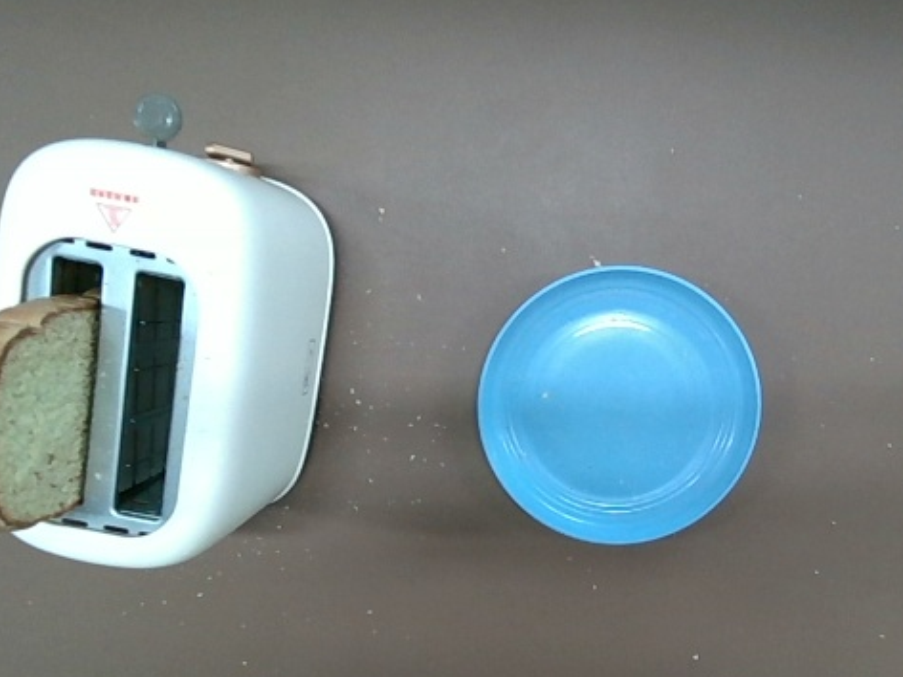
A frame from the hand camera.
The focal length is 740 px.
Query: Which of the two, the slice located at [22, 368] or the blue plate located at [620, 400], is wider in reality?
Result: blue plate
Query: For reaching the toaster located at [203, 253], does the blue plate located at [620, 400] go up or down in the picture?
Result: up
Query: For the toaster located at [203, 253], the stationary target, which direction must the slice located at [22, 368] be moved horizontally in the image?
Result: right
